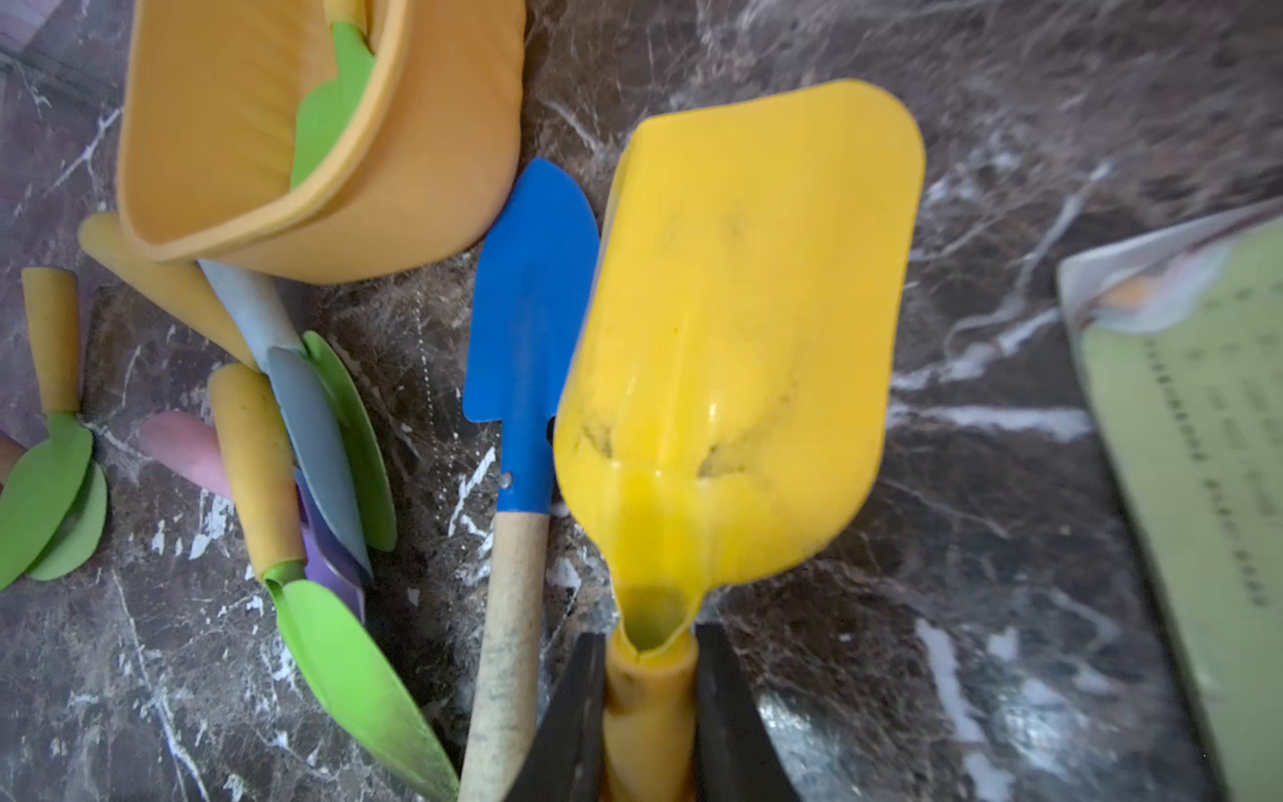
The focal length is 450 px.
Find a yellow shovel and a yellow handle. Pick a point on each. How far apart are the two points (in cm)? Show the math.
Yellow shovel: at (724, 410), depth ≈ 7.4 cm
Yellow handle: at (256, 452), depth ≈ 19.5 cm
Offset across the image ≈ 18.0 cm
Depth offset = 19.5 − 7.4 = 12.1 cm
Distance = √(offset across the image² + depth offset²) = √(18.0² + 12.1²) = 21.7 cm
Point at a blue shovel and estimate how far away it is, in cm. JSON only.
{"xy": [536, 265], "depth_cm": 17.0}
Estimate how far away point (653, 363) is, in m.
0.08
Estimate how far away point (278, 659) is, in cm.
21.5
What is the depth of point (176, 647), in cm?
25.1
